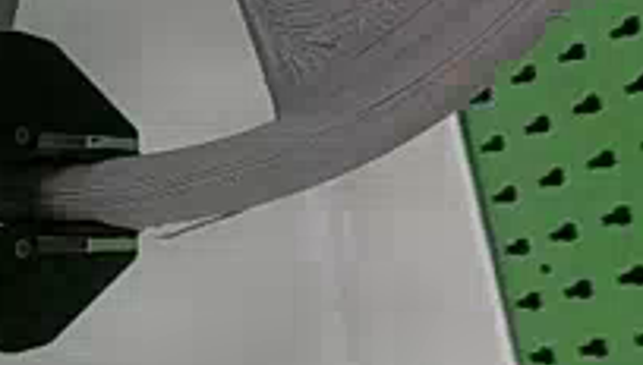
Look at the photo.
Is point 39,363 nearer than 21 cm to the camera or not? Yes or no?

no

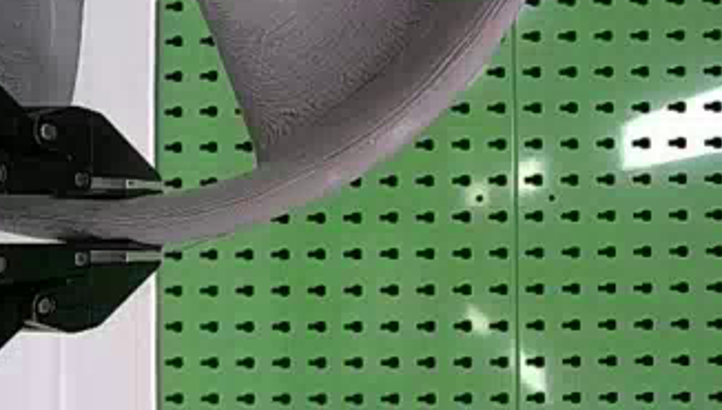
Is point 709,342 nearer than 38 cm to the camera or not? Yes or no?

no

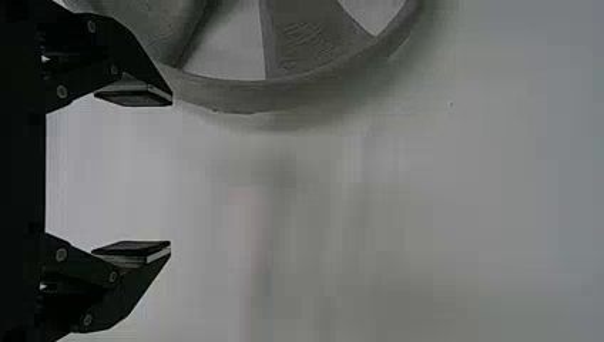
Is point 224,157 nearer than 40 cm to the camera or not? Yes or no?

yes

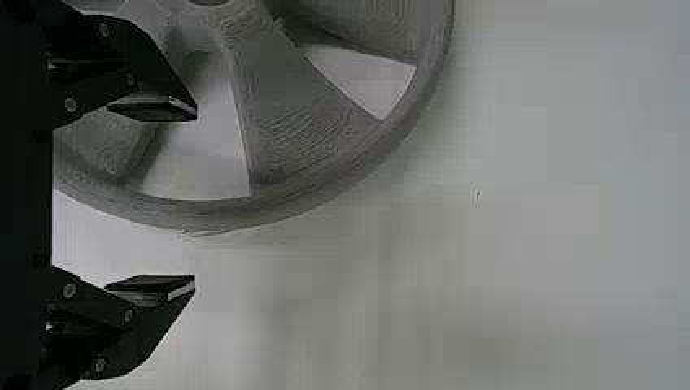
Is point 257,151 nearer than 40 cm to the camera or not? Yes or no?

yes

